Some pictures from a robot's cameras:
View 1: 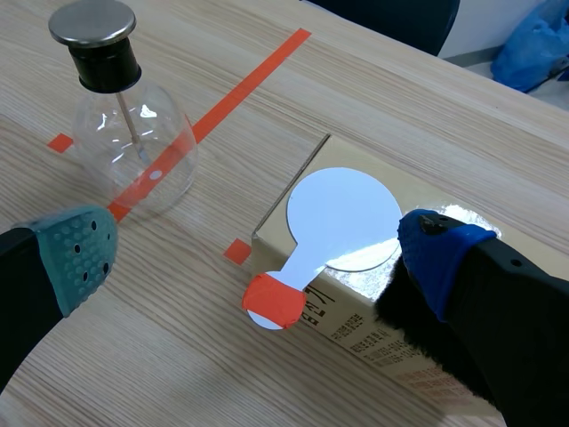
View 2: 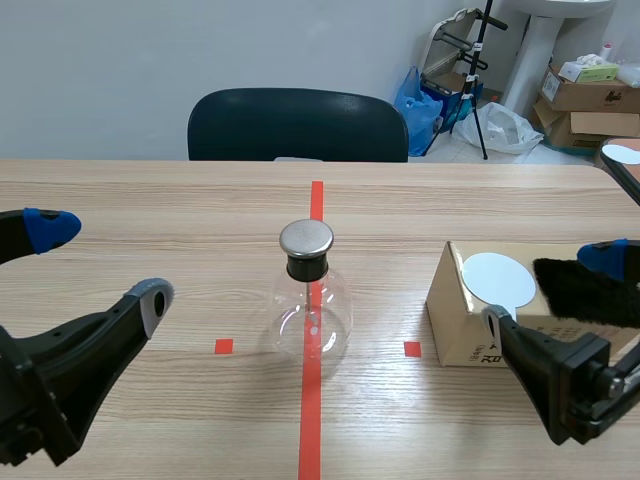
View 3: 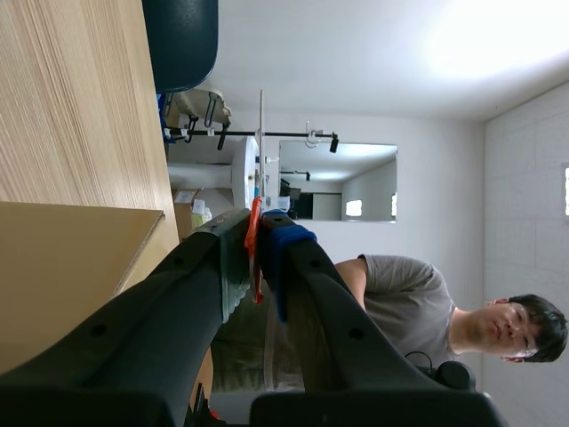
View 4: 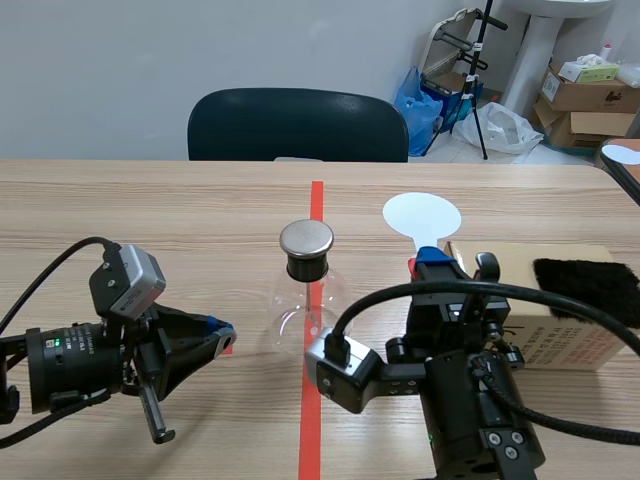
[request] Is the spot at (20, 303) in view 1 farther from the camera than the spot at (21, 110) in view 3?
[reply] No.
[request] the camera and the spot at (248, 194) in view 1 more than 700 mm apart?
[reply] No.
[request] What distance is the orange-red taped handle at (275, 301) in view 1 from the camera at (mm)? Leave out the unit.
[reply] 179
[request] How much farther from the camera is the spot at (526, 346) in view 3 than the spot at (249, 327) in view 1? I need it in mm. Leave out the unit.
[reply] 577
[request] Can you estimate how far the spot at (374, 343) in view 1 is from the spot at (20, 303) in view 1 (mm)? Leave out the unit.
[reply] 187
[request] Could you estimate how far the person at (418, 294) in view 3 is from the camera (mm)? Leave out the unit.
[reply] 968
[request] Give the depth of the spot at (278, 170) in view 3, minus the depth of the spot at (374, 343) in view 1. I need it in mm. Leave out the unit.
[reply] 2391
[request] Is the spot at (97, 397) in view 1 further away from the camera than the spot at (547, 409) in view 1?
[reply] Yes.
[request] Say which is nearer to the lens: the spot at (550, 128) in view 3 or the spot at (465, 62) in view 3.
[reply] spot at (465, 62) in view 3
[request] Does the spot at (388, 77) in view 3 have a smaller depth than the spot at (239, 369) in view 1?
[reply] No.
